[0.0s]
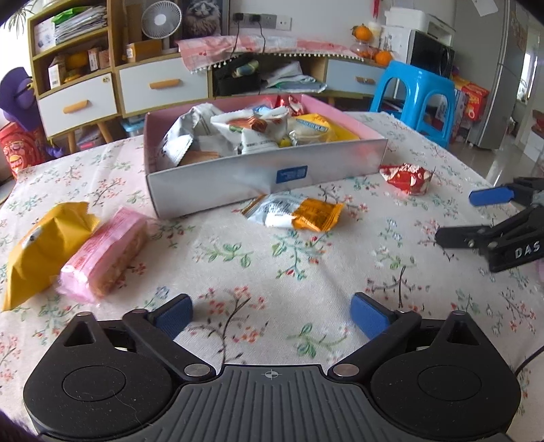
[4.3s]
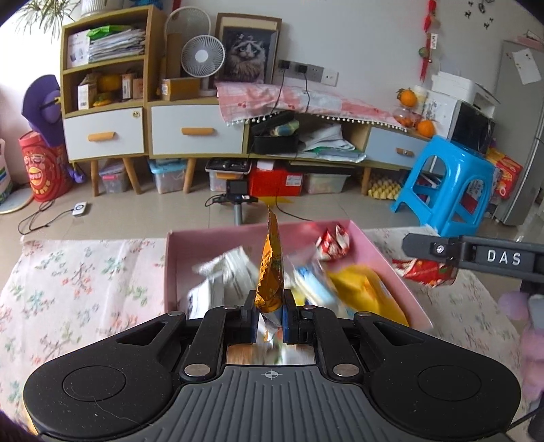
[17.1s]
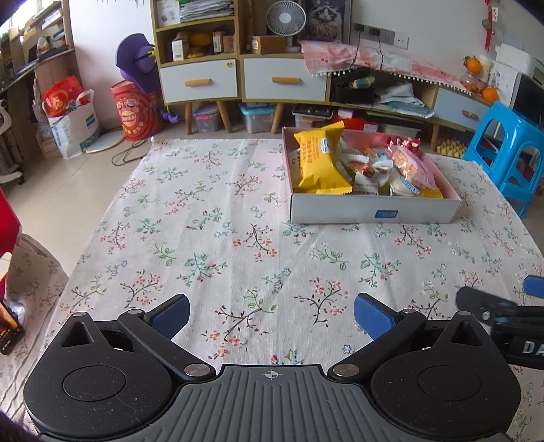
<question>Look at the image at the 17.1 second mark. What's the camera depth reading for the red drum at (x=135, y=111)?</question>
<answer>1098 mm</answer>
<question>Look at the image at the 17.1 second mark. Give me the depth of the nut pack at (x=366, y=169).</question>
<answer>296 mm</answer>
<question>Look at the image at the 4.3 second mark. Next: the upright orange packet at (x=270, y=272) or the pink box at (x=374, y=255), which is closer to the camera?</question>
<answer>the upright orange packet</answer>
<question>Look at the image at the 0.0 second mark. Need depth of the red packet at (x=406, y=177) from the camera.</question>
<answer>238 mm</answer>
